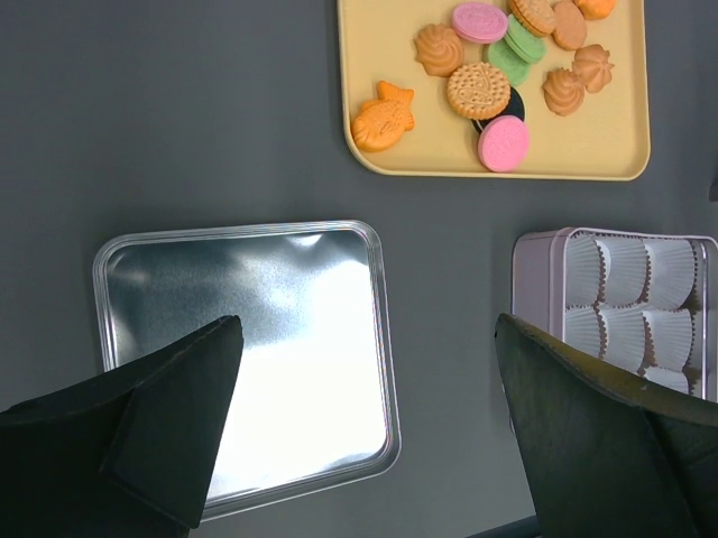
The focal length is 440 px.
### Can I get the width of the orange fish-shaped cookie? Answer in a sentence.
A gripper closing on the orange fish-shaped cookie needs an opening of about 3.5 cm.

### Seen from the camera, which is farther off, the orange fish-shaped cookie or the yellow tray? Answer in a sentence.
For the orange fish-shaped cookie versus the yellow tray, the deeper object is the yellow tray.

